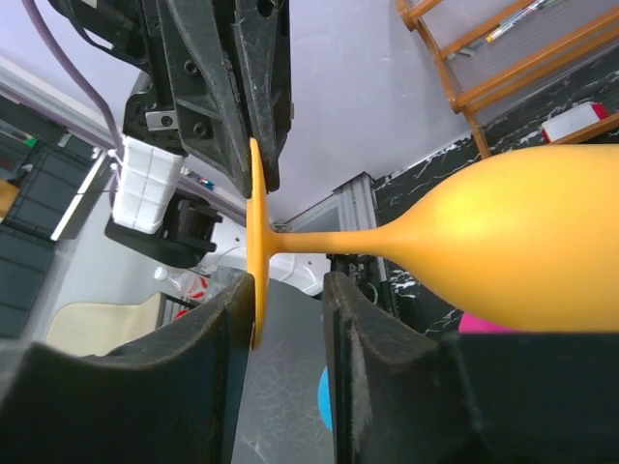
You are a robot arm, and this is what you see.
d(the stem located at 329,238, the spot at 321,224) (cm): 76.6
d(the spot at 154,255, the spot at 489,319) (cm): 43.9
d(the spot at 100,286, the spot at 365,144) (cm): 203.3
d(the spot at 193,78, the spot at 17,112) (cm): 81.7
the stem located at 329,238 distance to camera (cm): 14.3
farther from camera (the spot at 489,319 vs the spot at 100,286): spot at 100,286
